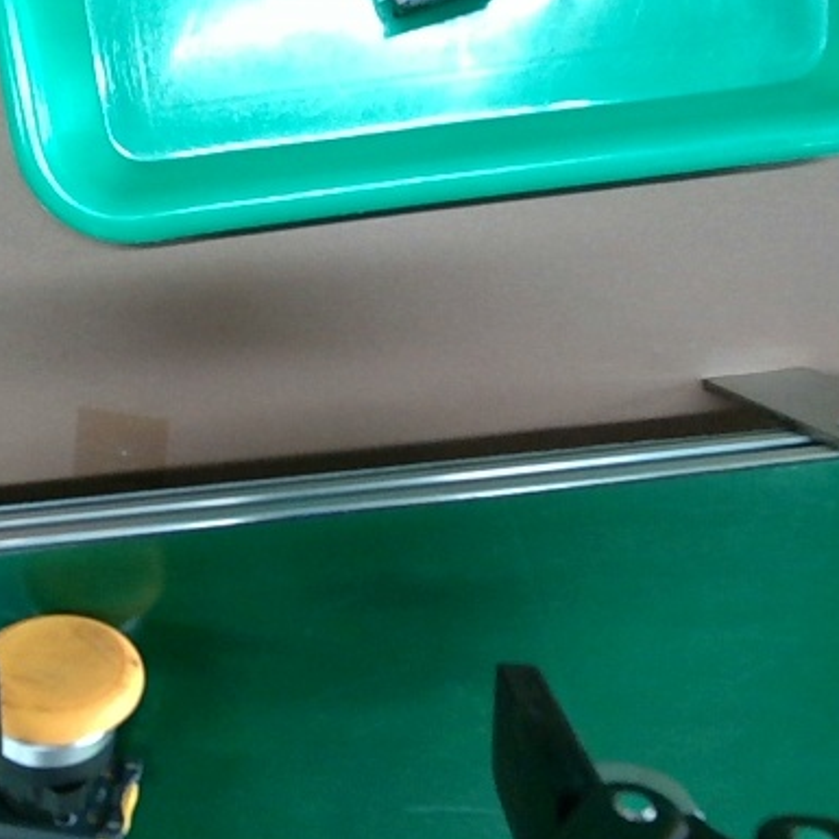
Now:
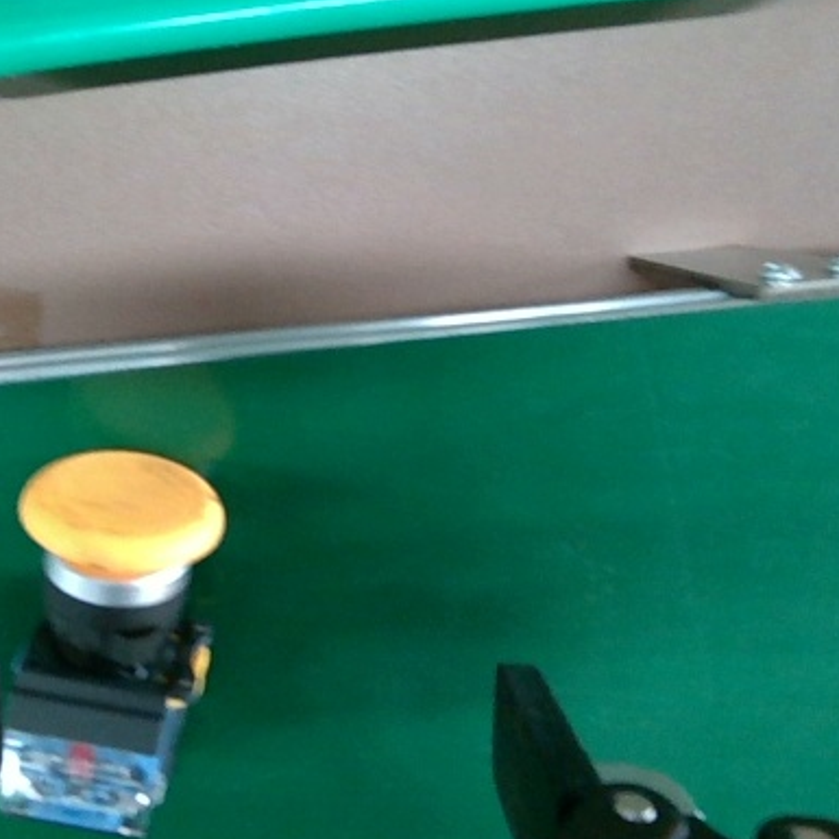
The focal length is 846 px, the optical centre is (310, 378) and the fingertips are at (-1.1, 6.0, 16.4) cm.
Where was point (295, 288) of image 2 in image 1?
[396, 409]
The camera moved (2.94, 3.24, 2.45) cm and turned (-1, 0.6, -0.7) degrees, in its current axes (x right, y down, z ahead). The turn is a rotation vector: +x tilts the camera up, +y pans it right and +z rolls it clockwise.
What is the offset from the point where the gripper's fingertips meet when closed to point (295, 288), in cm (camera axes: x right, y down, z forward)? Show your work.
Match in image 1: (396, 409)
Lens distortion: small
With the camera's turn undone = (396, 409) rotated by (1, -0.6, 0.7) degrees = (387, 395)
Shift in y = 395 − 288 = 107 px
Pixels from centre = 395 − 378 = 17 px
Depth = (focal length × move down − pixels from centre × move ahead) / shift = (846 × 3.24 − 17 × 2.45) / 107 = (2741.04 − 41.65) / 107 = 2699.39 / 107 = 25.2 cm
Right of the camera = (x − centre x) × depth / focal length = (295 − 310) × 25.2 / 846 = -0.4 cm
Down from the camera = (y − centre y) × depth / focal length = (288 − 378) × 25.2 / 846 = -2.7 cm
From the fingertips = (right, down, depth) − fingertips = (-0.4, -2.7, 25.2) − (-1.1, 6.0, 16.4) = (0.7, -8.7, 8.8) cm
Is that point where the fingertips would close? no
